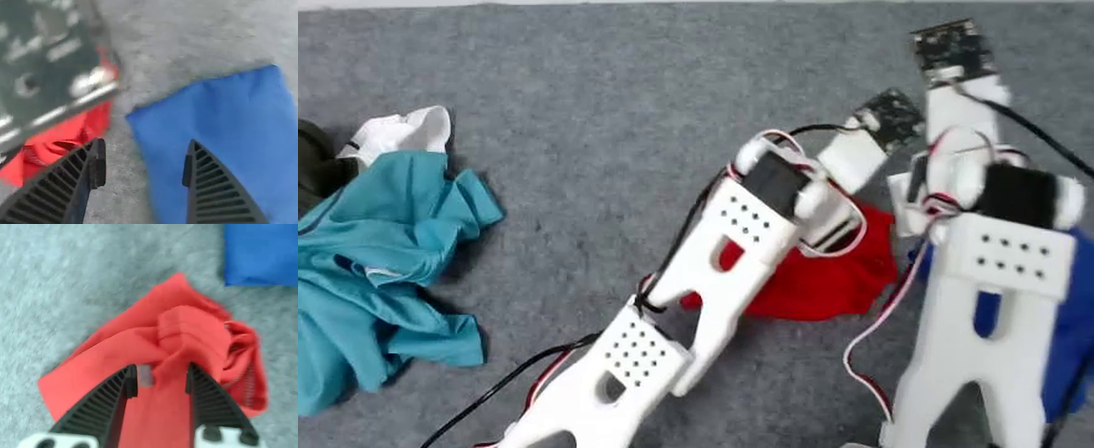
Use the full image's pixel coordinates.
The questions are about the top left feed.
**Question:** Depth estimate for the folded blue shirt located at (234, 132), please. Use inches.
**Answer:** 10.5 inches

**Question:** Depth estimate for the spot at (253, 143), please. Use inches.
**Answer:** 10.5 inches

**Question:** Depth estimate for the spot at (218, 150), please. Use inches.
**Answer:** 10.5 inches

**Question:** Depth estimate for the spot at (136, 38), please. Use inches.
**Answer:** 10.6 inches

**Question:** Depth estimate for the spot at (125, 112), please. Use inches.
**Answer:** 10.6 inches

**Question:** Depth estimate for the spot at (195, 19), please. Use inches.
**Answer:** 11.1 inches

